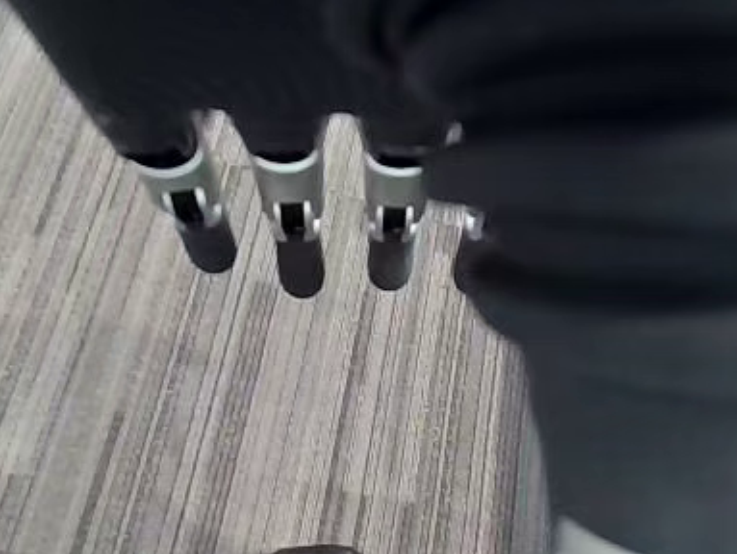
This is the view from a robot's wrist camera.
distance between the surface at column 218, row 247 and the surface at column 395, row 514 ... 17.5 inches.
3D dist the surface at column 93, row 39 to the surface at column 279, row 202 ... 3.3 inches.
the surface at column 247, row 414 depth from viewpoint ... 21.8 inches.
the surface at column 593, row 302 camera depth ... 2.2 inches.
